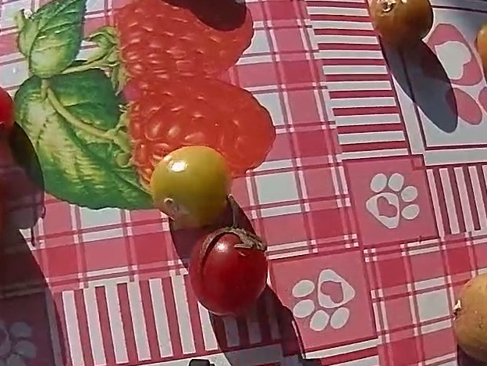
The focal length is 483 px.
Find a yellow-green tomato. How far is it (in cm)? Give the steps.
Pixel: (190, 184)
Opposite edges: (191, 146), (191, 229)
Span in pixels = 229 - 146 = 83 px
Physical span ≈ 2.2 cm
Distance from the camera = focal length * physical span / span in pixels = 483 * 2.2 / 83 = 12.8 cm
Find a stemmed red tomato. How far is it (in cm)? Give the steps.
Pixel: (229, 269)
Opposite edges: (228, 227), (228, 315)
Span in pixels = 315 - 227 = 88 px
Physical span ≈ 2.3 cm
Distance from the camera = focal length * physical span / span in pixels = 483 * 2.3 / 88 = 12.6 cm
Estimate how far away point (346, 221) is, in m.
0.148
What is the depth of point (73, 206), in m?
0.136
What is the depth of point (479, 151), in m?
0.160
